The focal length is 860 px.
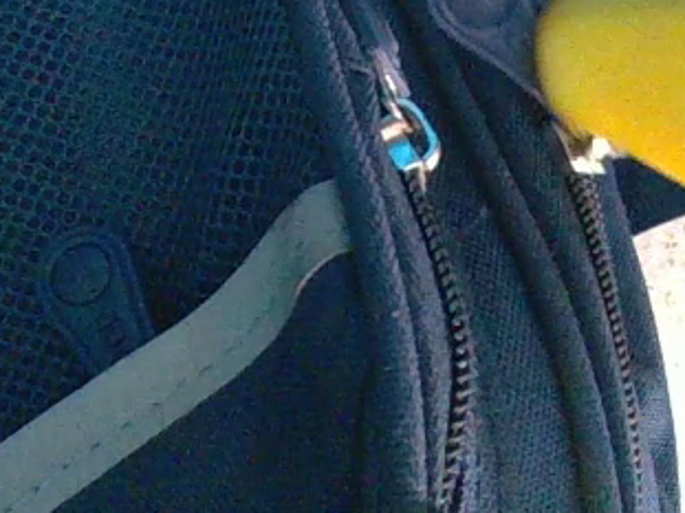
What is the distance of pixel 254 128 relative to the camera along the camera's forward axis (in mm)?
107

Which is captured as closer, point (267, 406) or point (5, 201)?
point (267, 406)

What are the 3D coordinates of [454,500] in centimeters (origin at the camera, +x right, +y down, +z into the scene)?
(1.2, 2.7, 9.3)

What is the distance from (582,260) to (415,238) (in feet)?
0.10

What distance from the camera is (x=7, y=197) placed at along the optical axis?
11.9cm

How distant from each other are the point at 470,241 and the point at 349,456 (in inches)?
1.38

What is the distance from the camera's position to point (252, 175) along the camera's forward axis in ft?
0.35

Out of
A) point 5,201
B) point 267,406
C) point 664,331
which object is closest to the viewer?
point 267,406

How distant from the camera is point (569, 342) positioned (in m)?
0.11

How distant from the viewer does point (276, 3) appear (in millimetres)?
109

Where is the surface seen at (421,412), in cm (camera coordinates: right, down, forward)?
(0.8, 1.6, 8.9)

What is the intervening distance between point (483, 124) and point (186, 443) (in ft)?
0.19

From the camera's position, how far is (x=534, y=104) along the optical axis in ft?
0.39

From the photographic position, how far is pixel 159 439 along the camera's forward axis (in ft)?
0.33

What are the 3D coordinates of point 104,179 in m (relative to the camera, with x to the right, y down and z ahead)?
(-0.032, -0.010, 0.118)

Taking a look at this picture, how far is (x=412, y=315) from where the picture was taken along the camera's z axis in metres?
0.10

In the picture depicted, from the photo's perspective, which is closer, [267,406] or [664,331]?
[267,406]

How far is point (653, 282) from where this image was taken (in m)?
0.25

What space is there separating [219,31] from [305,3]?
1.6cm

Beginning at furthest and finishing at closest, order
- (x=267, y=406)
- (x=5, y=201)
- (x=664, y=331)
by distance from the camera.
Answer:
(x=664, y=331) → (x=5, y=201) → (x=267, y=406)

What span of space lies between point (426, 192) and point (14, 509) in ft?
0.20

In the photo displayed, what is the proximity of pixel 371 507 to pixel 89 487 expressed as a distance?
3.6 centimetres
